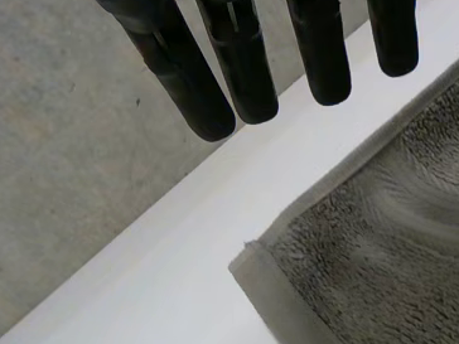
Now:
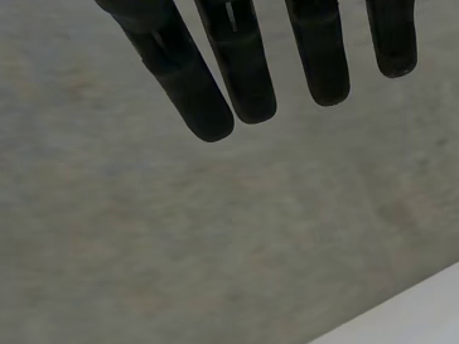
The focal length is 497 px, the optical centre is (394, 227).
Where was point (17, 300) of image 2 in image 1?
out of view
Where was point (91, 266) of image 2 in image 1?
out of view
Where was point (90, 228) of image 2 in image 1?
out of view
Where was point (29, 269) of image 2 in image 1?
out of view
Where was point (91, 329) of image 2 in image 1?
out of view
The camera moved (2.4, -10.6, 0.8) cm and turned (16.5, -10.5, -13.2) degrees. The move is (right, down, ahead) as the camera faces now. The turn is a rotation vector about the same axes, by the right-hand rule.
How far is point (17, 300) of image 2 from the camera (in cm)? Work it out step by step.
In image 1: out of view, so can't triangulate
Depth ~ 56.1 cm
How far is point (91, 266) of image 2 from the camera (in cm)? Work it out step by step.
In image 1: out of view, so can't triangulate
Depth ~ 58.1 cm
